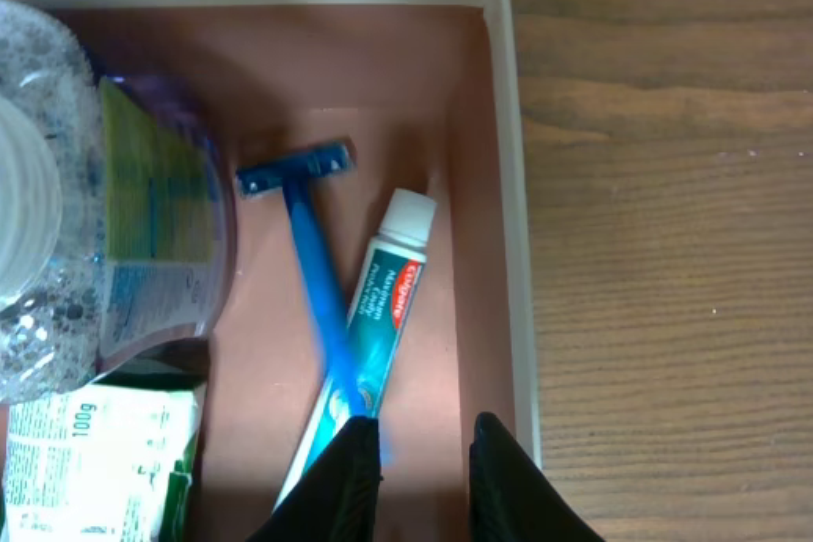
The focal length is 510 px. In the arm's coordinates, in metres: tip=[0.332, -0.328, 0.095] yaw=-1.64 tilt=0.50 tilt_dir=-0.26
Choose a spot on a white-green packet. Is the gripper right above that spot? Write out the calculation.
White-green packet: at (93, 457)
Going straight down, the gripper lands at: (384, 365)
Error right in the picture ~ -0.091 m
Error up in the picture ~ -0.027 m
Picture right, in the arm's axes = (cos(yaw), sin(yaw)) = (cos(-1.64), sin(-1.64)) = (-0.069, -0.998)
Picture up, in the arm's axes = (-sin(yaw), cos(yaw)) = (0.998, -0.069)
Move = error right * picture right + error up * picture up = -0.091 * (-0.069, -0.998) + (-0.027) * (0.998, -0.069) = (-0.021, 0.093) m
Target = tip + move = (0.332, -0.328) + (-0.021, 0.093) = (0.311, -0.235) m
Distance to move = sqrt((-0.021)**2 + 0.093**2) = 0.095 m
Lined up (within 0.02 m)? 0.095 >= 0.02, so no
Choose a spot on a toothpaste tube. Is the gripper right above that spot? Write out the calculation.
Toothpaste tube: at (388, 305)
Going straight down, the gripper lands at: (384, 365)
Error right in the picture ~ 0.002 m
Error up in the picture ~ 0.021 m
Picture right, in the arm's axes = (cos(yaw), sin(yaw)) = (cos(-1.64), sin(-1.64)) = (-0.069, -0.998)
Picture up, in the arm's axes = (-sin(yaw), cos(yaw)) = (0.998, -0.069)
Move = error right * picture right + error up * picture up = 0.002 * (-0.069, -0.998) + 0.021 * (0.998, -0.069) = (0.021, -0.003) m
Target = tip + move = (0.332, -0.328) + (0.021, -0.003) = (0.353, -0.331) m
Distance to move = sqrt(0.021**2 + (-0.003)**2) = 0.021 m
Lined up (within 0.02 m)? 0.021 >= 0.02, so no
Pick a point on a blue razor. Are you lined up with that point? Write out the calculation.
Blue razor: at (311, 275)
Going straight down, the gripper lands at: (384, 365)
Error right in the picture ~ -0.026 m
Error up in the picture ~ 0.031 m
Picture right, in the arm's axes = (cos(yaw), sin(yaw)) = (cos(-1.64), sin(-1.64)) = (-0.069, -0.998)
Picture up, in the arm's axes = (-sin(yaw), cos(yaw)) = (0.998, -0.069)
Move = error right * picture right + error up * picture up = -0.026 * (-0.069, -0.998) + 0.031 * (0.998, -0.069) = (0.033, 0.024) m
Target = tip + move = (0.332, -0.328) + (0.033, 0.024) = (0.365, -0.304) m
Distance to move = sqrt(0.033**2 + 0.024**2) = 0.041 m
Lined up (within 0.02 m)? 0.041 >= 0.02, so no
